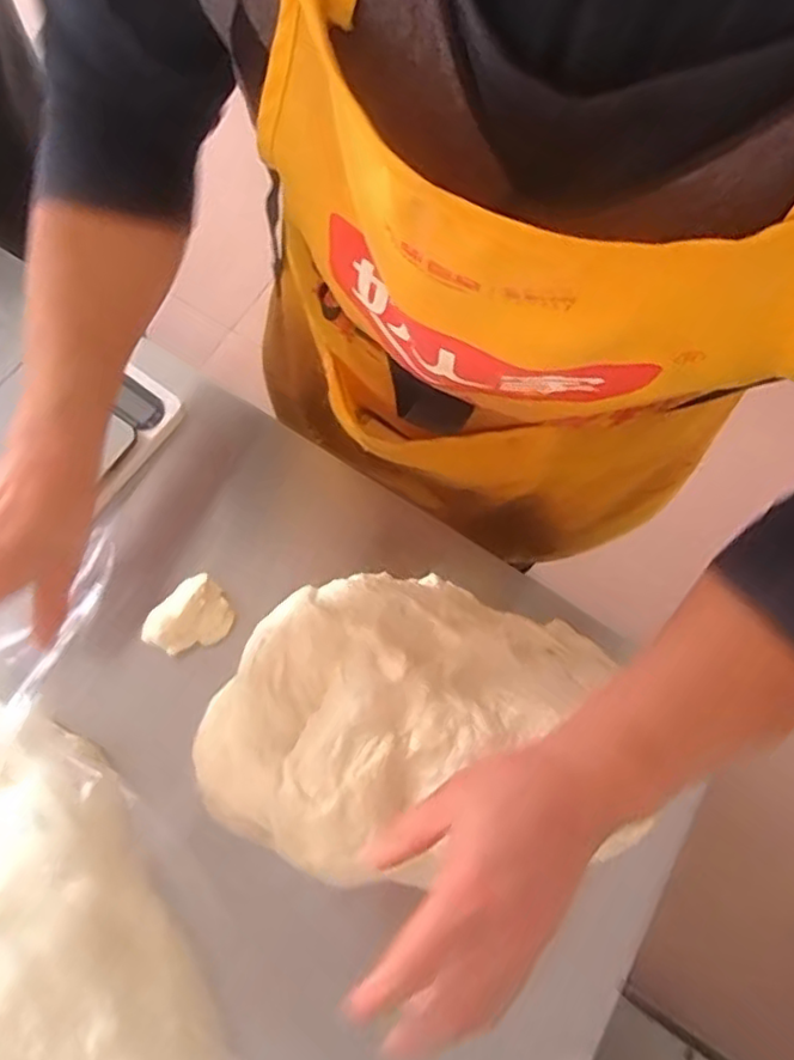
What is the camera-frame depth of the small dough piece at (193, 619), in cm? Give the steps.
Edges: (146, 644), (214, 581)
Real size across the view ≈ 6.9 cm
Size in pixels = √((214 − 146)² + (644 − 581)²) = 93 px
Focal length ≈ 740 px
Distance = focal length × real size ÷ size in pixels = 740 × 6.9 ÷ 93 = 54.9 cm
